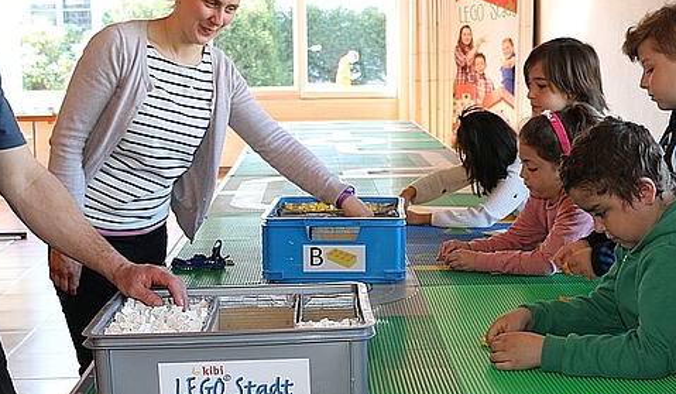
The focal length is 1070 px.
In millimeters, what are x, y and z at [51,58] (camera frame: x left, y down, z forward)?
(2446, -1188, 9404)

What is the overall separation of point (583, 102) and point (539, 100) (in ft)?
0.41

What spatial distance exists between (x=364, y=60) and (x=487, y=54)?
1385mm

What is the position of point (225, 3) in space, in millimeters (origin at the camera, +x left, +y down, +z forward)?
(240, -414, 2317)

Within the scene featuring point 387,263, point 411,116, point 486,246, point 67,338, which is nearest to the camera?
point 387,263

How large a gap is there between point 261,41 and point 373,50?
0.98 m

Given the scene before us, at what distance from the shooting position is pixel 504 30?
8401 mm

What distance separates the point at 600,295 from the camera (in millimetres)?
1849

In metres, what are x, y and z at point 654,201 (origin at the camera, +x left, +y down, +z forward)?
(-0.51, 0.01, 1.70)

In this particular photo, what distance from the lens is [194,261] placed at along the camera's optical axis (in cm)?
236

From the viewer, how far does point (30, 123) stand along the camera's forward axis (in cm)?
779

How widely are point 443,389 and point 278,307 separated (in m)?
0.27

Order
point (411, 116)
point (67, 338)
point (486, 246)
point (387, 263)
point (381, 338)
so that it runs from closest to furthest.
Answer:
point (381, 338) → point (387, 263) → point (486, 246) → point (67, 338) → point (411, 116)

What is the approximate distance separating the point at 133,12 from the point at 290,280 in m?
7.41

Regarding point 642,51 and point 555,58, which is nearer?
point 642,51

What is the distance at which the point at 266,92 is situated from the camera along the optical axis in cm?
947

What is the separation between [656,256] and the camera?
5.26ft

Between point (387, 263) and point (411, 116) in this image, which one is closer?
point (387, 263)

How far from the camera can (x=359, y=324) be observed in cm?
138

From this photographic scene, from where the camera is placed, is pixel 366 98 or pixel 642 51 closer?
pixel 642 51

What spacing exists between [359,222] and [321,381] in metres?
0.80

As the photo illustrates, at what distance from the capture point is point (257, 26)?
9.46 m

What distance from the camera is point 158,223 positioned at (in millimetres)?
2584
